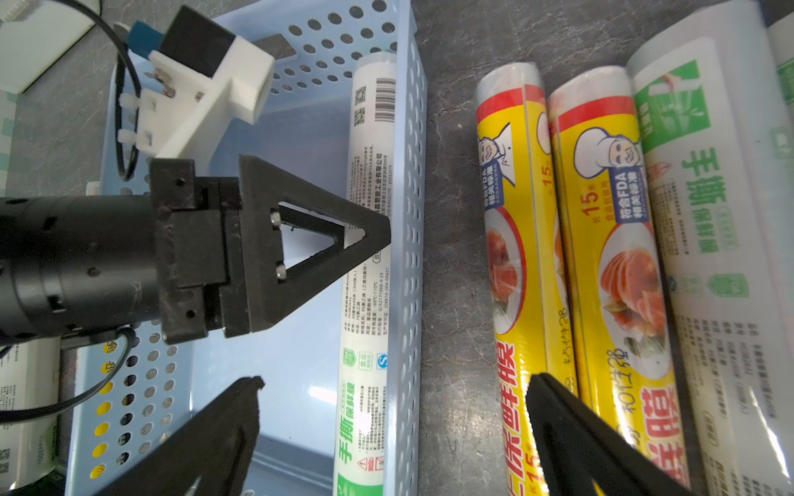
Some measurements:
What's the along-axis gap between the gripper tips and the white roll located at (x=715, y=125)?

72 mm from the fingertips.

How should I move — left/right, up/down — so the gripper aims at the white roll located at (x=715, y=125)?

145 mm to the right and 76 mm up.

